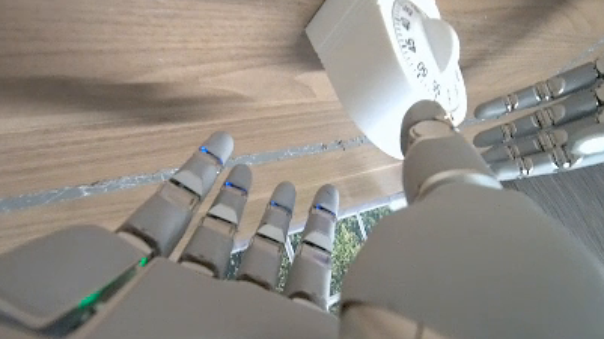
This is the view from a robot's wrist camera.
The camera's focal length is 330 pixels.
Please report the distance between the lens and the spot at (476, 80).

425 mm

How far away does the spot at (118, 8) sit from the point where this was shot?

146 mm

From the camera, how far is the spot at (145, 128)?

217 mm

Tell me whether the spot at (112, 56) is closer to the camera than the spot at (18, 195).

yep

Does the gap between the lens and the spot at (68, 211) exceed 100 mm?

yep

Quick one: depth of the spot at (0, 174)?

189 mm

